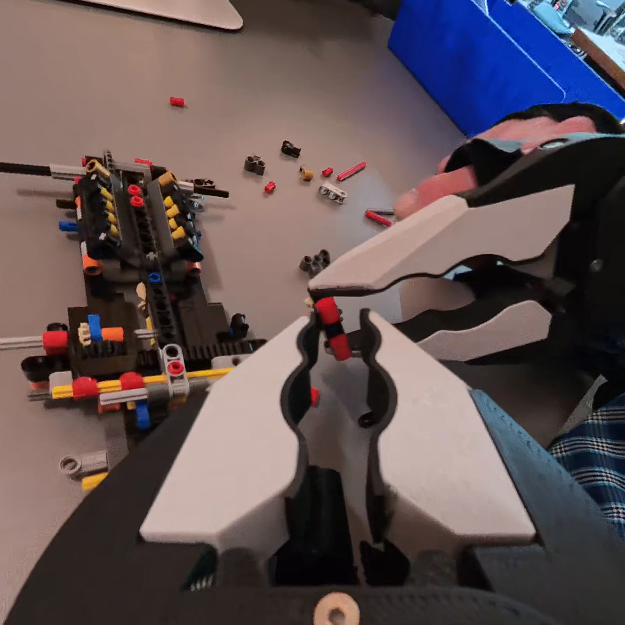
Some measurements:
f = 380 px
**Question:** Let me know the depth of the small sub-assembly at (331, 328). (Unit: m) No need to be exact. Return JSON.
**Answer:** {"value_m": 0.15}

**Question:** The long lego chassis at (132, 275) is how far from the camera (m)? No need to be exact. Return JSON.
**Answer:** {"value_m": 0.21}

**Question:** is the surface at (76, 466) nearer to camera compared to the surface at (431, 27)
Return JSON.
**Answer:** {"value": true}

